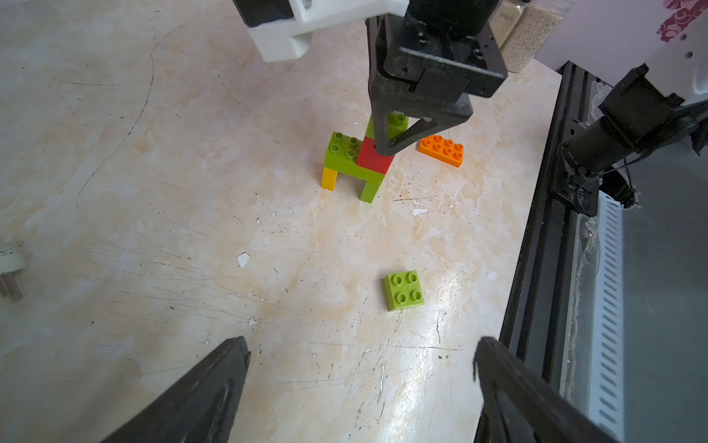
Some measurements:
Distance from the fingertips to the giraffe near (344, 165): 180 millimetres.
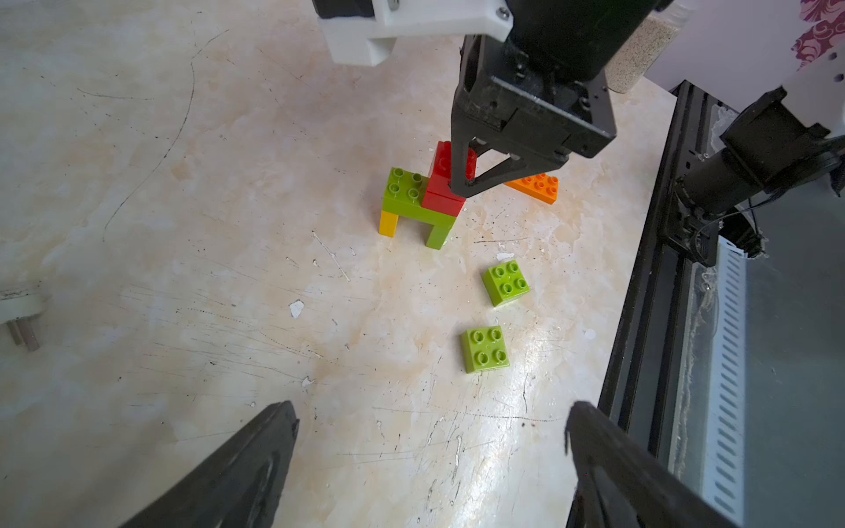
Distance from the fingertips to the green bricks near (485, 348): 158 millimetres.
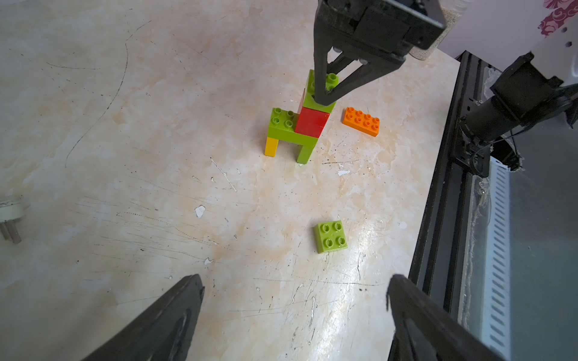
Distance from the fingertips to the loose lime-green lego brick near (330, 236): 155 millimetres.
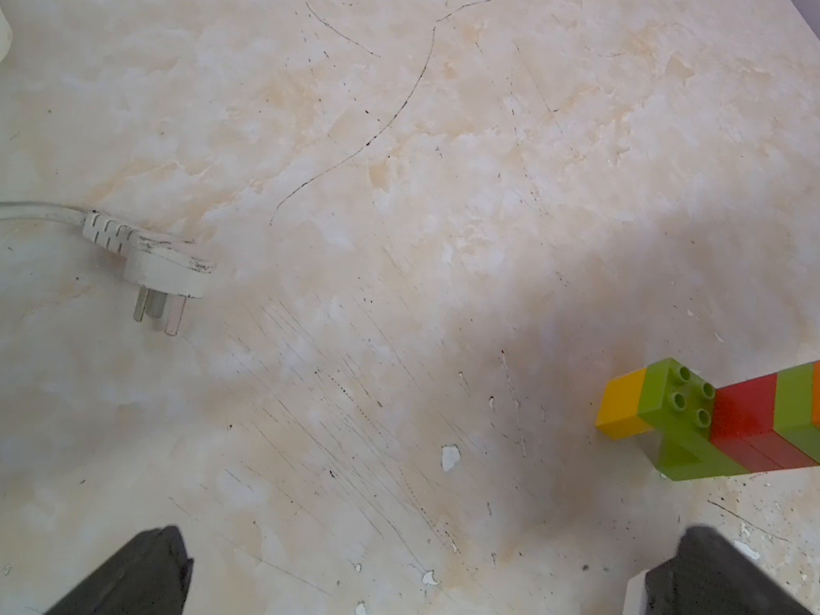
Distance from the fingertips to the white plug near (160, 265): 193 millimetres.
